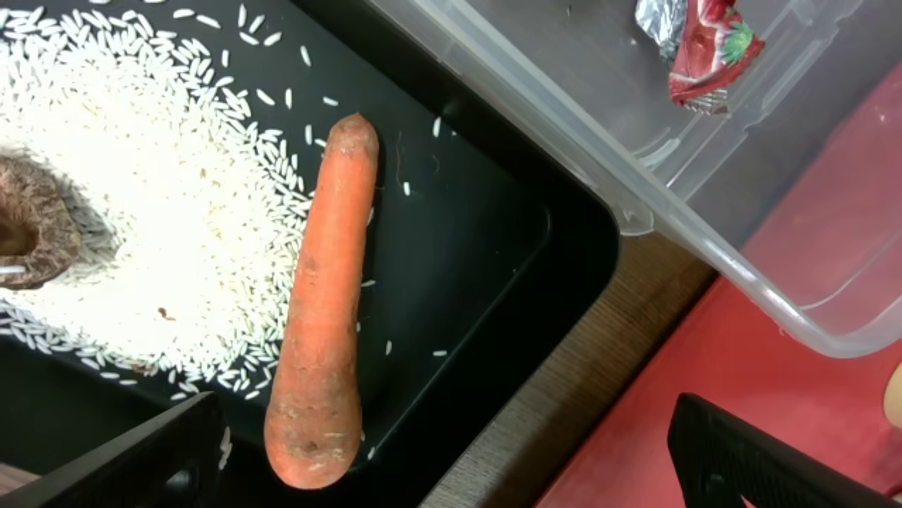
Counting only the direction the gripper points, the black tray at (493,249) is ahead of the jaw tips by 0.108m.
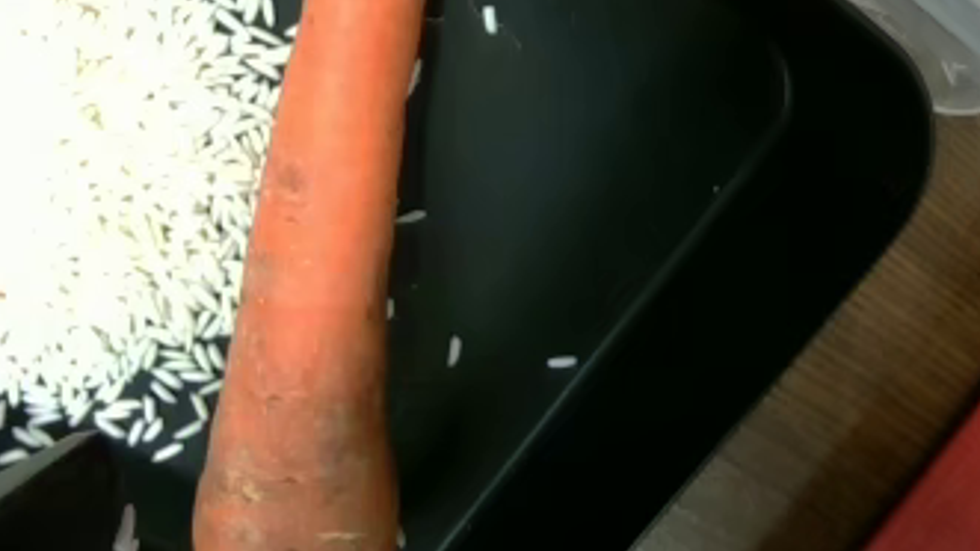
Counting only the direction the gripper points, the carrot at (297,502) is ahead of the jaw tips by 0.054m.
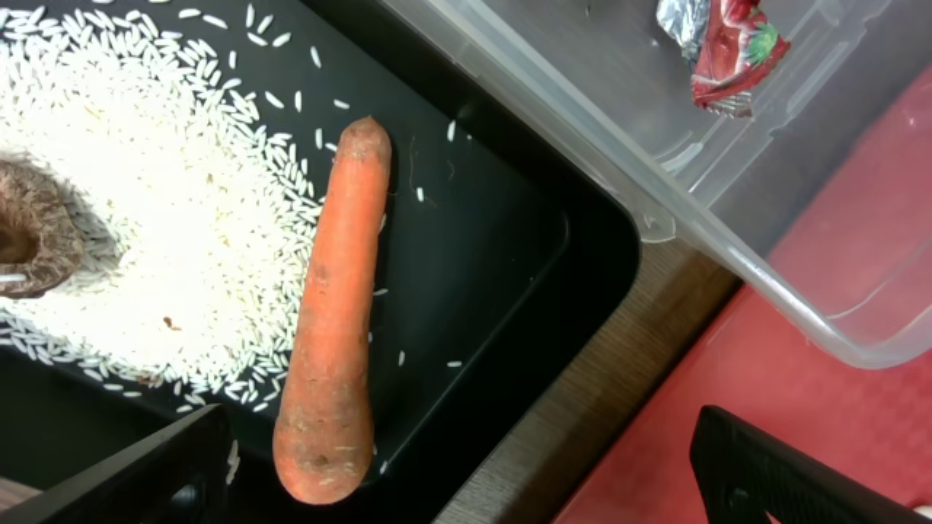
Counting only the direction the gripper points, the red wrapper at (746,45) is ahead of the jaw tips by 0.103m.
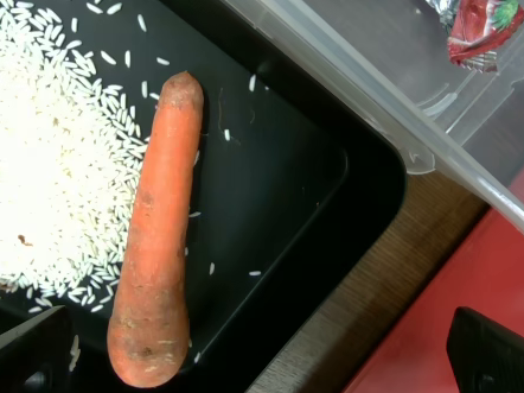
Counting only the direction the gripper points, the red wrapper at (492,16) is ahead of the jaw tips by 0.102m.
